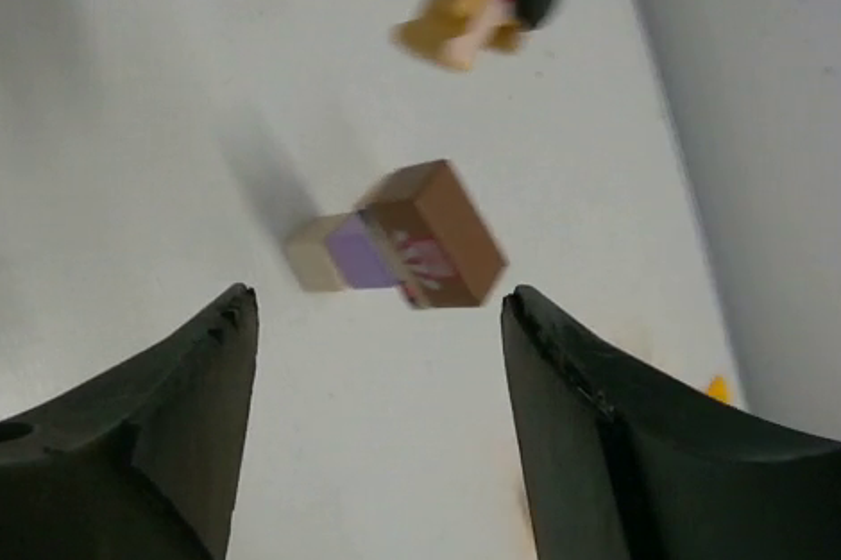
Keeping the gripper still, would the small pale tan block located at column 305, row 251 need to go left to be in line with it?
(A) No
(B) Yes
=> (A) No
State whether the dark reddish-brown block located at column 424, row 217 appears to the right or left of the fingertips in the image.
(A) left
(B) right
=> (B) right
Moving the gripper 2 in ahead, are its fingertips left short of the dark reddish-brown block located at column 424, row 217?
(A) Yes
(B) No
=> (A) Yes
